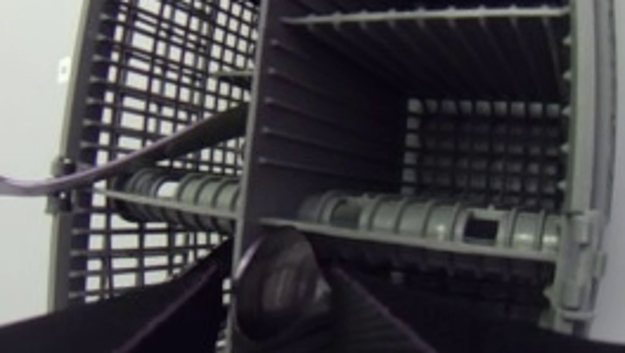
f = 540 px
Please compute the straight-line distance between pixel (382, 129) and pixel (446, 100).
[A] 1.9 centimeters [B] 1.0 centimeters [C] 3.5 centimeters
-> C
Give me the depth of pixel (308, 347).
[A] 15.6 centimeters [B] 34.2 centimeters
-> A
Determine the distance from pixel (585, 266) to pixel (403, 148).
[A] 22.3 centimeters [B] 12.6 centimeters [C] 7.1 centimeters
-> B
Say which is more distant from the camera: pixel (446, 100) or pixel (529, 43).
[A] pixel (446, 100) [B] pixel (529, 43)
-> A
